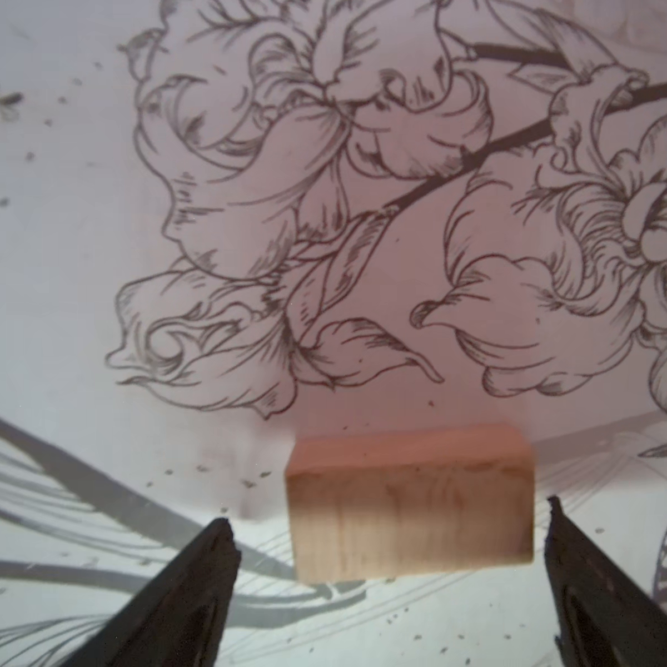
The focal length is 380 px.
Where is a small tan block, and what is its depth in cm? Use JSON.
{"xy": [417, 501], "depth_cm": 9.1}
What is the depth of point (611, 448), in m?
0.106
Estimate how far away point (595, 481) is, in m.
0.107
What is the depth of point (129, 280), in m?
0.093
